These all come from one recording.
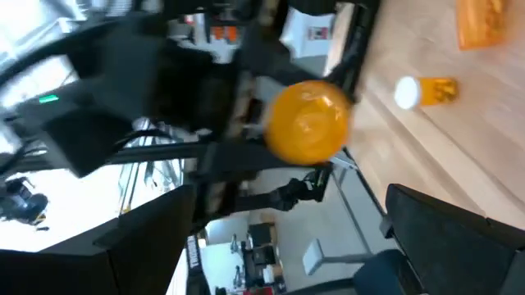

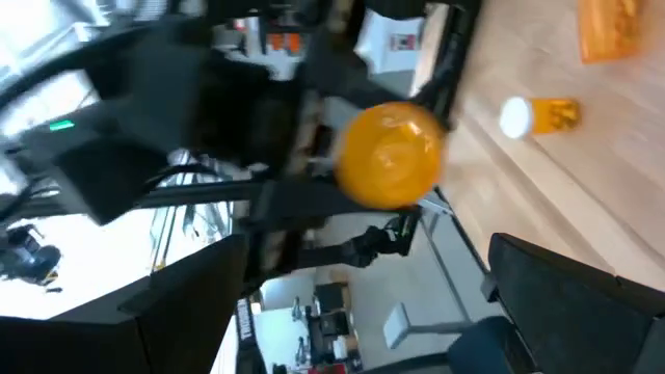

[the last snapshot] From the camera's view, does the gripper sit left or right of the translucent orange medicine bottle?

left

